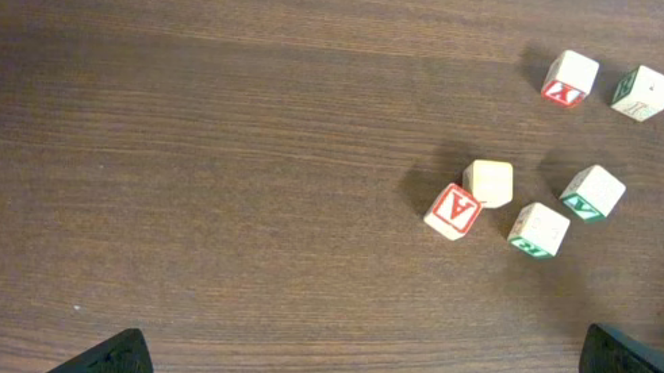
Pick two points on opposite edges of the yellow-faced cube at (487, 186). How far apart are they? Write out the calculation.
True size ~ 3.7 cm
Edges: (487, 160), (487, 208)
Size in the image = 208 - 160 = 48 px
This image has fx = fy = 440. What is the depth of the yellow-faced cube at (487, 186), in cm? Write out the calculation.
Depth = focal length * true size / size in the image = 440 * 3.7 / 48 = 33.9 cm
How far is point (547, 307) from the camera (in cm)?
34.8
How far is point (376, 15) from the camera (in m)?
0.396
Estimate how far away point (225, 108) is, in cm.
36.5
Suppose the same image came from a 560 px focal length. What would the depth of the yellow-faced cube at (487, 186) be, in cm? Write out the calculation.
Depth = focal length * true size / size in the image = 560 * 3.7 / 48 = 43.2 cm
